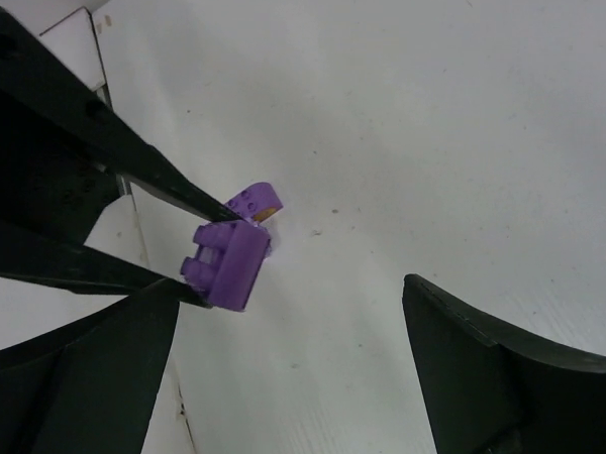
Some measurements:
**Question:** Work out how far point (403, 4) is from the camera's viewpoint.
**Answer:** 431 millimeters

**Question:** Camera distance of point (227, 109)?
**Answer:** 469 millimeters

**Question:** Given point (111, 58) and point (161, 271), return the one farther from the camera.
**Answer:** point (111, 58)

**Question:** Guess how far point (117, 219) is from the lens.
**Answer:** 469 millimeters

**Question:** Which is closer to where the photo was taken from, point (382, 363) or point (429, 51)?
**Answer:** point (382, 363)

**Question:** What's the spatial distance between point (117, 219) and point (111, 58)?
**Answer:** 273 millimeters

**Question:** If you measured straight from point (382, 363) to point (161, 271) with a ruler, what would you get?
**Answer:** 248 millimeters

